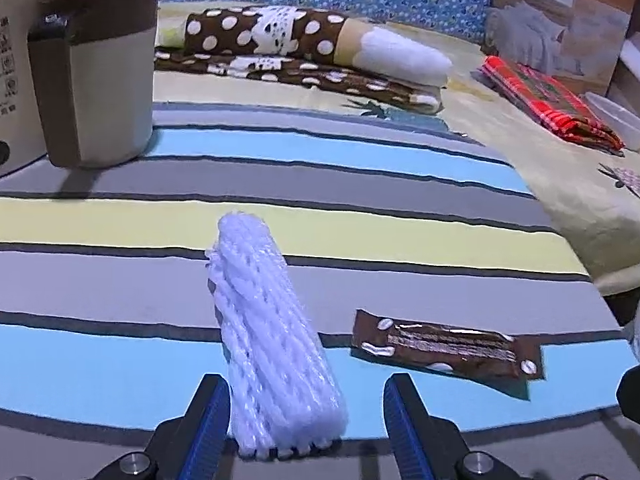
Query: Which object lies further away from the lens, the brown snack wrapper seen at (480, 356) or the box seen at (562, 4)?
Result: the box
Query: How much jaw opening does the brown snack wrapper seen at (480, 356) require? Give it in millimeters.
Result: 22 mm
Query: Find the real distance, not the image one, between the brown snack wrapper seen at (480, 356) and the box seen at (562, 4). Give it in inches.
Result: 46.2 in
